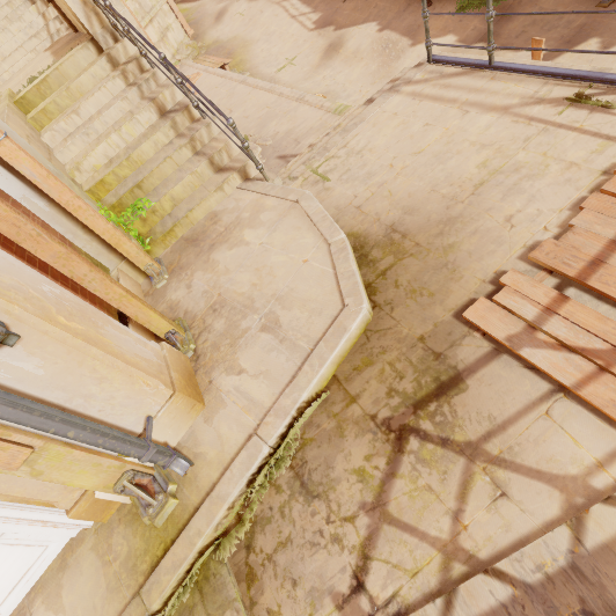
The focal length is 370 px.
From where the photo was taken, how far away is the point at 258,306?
411 centimetres

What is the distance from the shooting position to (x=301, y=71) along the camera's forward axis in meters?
13.5

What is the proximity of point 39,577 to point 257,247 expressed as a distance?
3974 millimetres

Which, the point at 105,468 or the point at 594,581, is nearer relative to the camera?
the point at 594,581

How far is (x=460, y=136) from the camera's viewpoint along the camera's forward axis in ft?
14.6

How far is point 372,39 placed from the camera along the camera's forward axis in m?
12.5

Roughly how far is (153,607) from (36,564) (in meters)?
1.45

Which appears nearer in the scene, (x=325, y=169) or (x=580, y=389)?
(x=580, y=389)

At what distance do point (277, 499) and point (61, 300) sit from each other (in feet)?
7.64

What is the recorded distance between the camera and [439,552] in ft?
7.89

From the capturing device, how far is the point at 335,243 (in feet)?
13.4

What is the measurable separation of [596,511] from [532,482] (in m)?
0.34

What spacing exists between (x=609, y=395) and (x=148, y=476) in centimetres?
367

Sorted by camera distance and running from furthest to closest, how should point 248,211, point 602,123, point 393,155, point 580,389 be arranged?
point 248,211 → point 393,155 → point 602,123 → point 580,389

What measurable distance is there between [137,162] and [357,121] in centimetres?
356

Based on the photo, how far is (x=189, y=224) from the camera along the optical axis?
5614 mm

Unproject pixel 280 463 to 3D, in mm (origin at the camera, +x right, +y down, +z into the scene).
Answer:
(-231, 1321, 3130)

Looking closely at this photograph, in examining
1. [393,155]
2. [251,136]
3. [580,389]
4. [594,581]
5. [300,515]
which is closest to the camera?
[594,581]

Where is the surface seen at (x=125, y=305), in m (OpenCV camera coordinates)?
(-1.83, -0.03, 3.72)

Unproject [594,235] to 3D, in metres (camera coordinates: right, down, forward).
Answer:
(2.34, -0.59, 3.04)

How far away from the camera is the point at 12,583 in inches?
129

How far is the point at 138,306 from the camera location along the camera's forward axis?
12.5 ft

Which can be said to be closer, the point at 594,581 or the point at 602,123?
the point at 594,581
